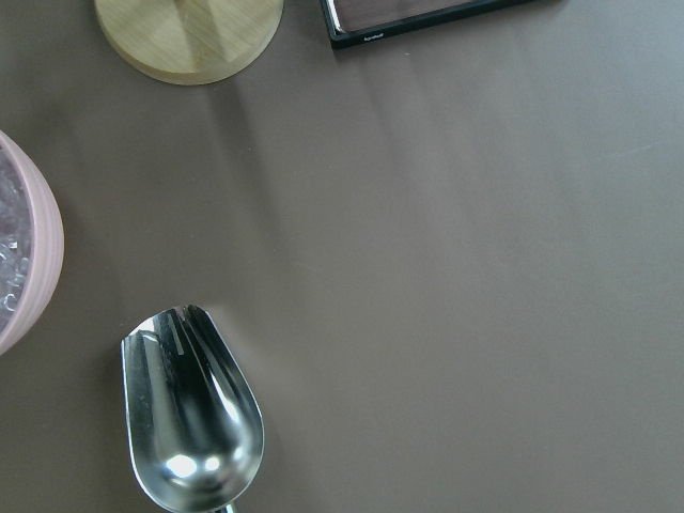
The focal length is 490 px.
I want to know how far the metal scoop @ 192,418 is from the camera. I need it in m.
Roughly 0.363 meters
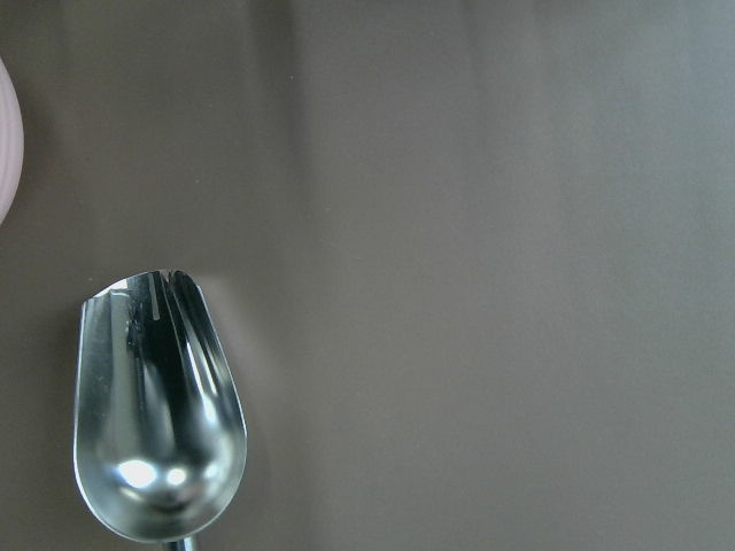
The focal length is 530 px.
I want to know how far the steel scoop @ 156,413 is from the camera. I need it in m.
Roughly 0.300 meters
